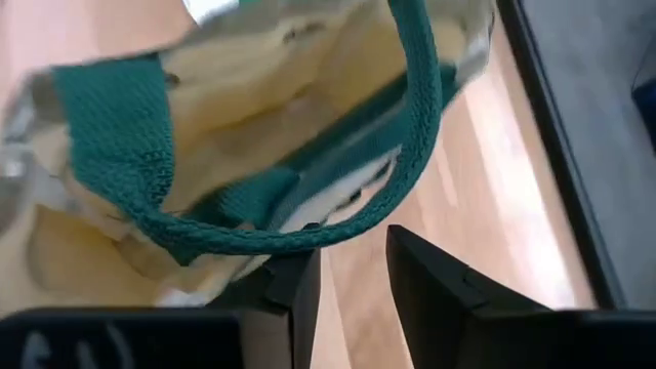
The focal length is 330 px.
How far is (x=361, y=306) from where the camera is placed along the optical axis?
0.840ft

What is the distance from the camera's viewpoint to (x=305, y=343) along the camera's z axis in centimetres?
7.6

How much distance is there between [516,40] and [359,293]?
1.197 ft

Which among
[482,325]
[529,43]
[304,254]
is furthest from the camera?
[529,43]

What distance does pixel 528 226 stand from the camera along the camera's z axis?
0.34m

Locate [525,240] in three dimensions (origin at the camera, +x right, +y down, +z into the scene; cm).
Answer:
(20.3, 5.8, 33.7)

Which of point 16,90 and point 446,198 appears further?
point 446,198

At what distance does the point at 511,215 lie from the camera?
1.109 ft

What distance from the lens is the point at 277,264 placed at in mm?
75

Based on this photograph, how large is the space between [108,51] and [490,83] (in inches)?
14.49

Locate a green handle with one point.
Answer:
(411,154)

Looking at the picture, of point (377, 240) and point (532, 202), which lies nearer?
point (377, 240)

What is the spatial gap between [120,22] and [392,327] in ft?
1.01

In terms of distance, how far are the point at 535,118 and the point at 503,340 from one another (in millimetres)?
417

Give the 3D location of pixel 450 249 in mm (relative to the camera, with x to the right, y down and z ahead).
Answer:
(112, 60, 300)

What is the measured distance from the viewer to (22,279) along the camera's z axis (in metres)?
0.18

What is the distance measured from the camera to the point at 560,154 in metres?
0.39

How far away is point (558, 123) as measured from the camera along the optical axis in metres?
0.41
